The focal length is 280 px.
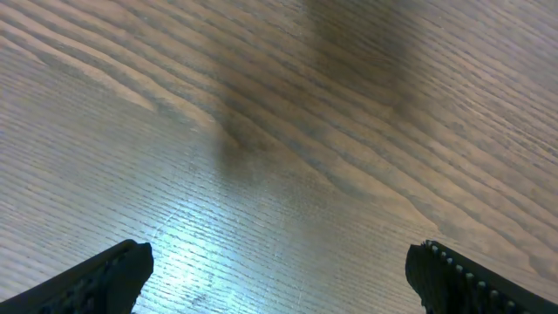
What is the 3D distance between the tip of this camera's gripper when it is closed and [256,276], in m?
0.12

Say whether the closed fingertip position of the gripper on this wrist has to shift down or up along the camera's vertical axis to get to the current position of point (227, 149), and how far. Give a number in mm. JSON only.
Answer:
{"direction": "up", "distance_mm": 39}

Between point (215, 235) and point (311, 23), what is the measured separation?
16.3 cm

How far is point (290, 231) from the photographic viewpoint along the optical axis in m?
0.20

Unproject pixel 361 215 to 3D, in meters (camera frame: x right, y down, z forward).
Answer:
(0.058, 0.043, 0.206)

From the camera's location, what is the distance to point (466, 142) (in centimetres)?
21.2

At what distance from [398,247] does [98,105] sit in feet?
0.76

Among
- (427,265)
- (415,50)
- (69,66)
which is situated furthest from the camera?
(415,50)

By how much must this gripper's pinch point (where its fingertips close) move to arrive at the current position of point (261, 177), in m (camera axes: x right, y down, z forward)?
(-0.013, -0.020, 0.104)

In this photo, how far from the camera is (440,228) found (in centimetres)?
21.3

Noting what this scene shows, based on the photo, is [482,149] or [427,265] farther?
[482,149]

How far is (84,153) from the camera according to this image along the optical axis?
18.7 cm

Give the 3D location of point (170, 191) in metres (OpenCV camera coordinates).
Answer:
(-0.076, 0.023, 0.193)

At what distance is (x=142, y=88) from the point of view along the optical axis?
0.19 m

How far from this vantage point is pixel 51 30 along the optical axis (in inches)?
7.21

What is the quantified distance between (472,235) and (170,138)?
235 mm

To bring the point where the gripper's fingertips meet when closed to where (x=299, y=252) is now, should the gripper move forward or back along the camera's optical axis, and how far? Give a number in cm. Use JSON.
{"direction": "forward", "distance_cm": 10.8}

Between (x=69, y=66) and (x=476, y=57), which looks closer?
(x=69, y=66)

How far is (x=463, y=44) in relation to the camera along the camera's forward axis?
0.688 ft

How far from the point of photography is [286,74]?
198 mm

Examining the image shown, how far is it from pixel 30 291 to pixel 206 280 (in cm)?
14.7

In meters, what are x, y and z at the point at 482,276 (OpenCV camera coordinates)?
(0.050, 0.030, 0.069)

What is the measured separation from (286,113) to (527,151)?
0.622ft

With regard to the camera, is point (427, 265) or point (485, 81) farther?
point (485, 81)

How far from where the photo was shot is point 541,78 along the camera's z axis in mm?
216

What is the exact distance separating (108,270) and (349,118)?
16.9 cm

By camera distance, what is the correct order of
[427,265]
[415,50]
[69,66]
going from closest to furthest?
1. [427,265]
2. [69,66]
3. [415,50]
